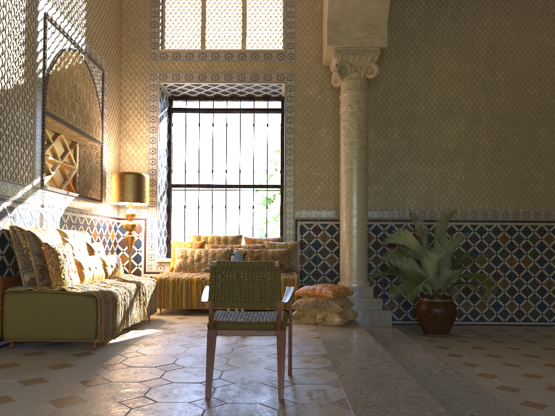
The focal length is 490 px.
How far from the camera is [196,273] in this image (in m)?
9.80

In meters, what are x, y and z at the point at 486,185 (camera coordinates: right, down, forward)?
(4.61, -0.50, 10.81)

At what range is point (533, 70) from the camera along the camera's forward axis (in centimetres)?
1101

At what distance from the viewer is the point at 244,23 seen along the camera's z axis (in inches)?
448

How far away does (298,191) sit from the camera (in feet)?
35.5

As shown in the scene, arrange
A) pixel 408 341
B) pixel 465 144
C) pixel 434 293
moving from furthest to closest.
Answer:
pixel 465 144 > pixel 434 293 > pixel 408 341

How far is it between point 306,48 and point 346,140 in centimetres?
253

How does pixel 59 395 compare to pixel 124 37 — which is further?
pixel 124 37

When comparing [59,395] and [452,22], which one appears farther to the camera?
[452,22]

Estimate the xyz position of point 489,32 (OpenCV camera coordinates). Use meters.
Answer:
(4.71, -3.91, 11.09)

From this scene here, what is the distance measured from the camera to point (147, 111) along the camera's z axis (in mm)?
11003

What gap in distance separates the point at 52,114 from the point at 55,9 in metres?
1.71

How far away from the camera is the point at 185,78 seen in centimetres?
1104

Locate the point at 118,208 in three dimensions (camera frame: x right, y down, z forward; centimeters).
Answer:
(-351, 2, 1079)

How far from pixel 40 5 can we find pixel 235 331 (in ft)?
19.6

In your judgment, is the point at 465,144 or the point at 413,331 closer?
the point at 413,331

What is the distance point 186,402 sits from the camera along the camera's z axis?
4072mm

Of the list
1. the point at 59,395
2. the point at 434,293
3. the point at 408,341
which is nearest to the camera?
the point at 59,395

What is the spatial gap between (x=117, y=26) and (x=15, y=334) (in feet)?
23.9

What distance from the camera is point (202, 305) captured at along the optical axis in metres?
9.34

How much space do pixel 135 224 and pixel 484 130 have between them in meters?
7.81

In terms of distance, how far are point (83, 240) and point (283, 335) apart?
4607mm

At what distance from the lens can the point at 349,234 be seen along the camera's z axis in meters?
9.86
